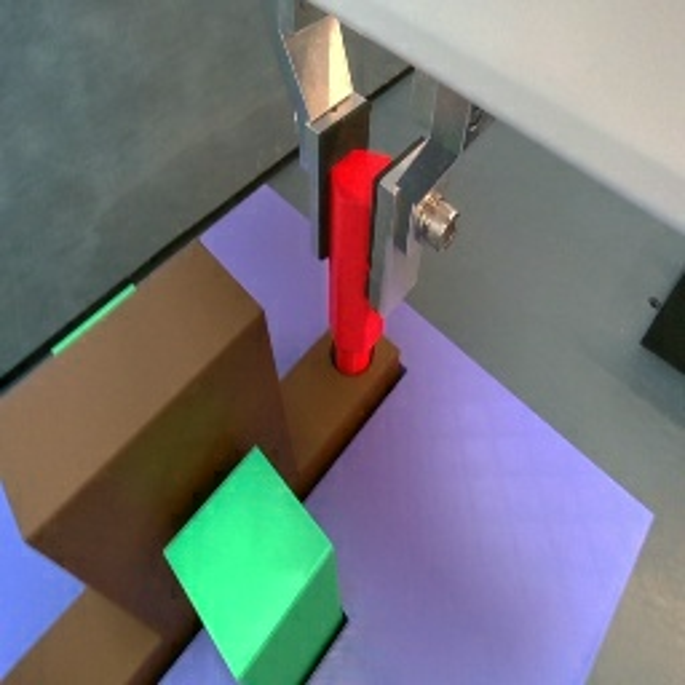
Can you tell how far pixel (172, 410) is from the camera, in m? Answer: about 0.091 metres
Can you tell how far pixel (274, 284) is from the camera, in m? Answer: about 0.218 metres
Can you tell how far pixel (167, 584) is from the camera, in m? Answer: about 0.117 metres
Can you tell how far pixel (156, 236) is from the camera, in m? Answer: about 0.308 metres
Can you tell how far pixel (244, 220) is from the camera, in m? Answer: about 0.245 metres
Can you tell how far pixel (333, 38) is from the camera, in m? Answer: about 0.124 metres
